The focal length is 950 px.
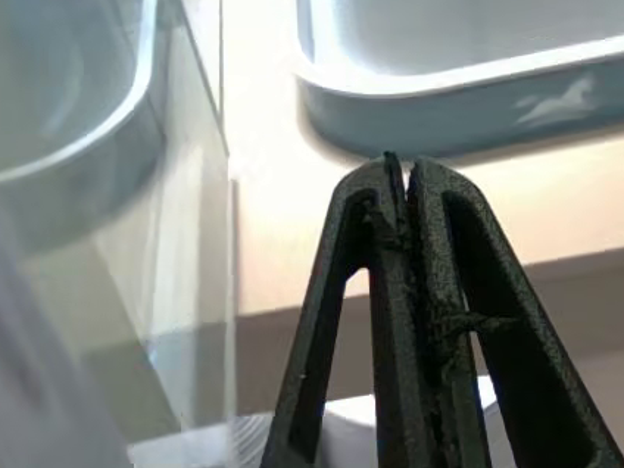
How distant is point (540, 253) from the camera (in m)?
0.570

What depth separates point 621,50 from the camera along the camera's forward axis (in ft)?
2.052

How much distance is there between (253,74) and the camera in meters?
0.809

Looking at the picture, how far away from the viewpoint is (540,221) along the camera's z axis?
600 millimetres

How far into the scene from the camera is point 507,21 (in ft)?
2.578

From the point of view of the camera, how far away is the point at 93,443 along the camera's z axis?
1.021ft

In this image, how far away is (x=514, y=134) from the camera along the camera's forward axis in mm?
662

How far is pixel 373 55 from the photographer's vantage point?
77.4 centimetres

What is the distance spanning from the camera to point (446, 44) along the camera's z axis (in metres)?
0.773

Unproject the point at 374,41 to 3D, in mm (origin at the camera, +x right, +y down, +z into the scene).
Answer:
(52, -159, 793)
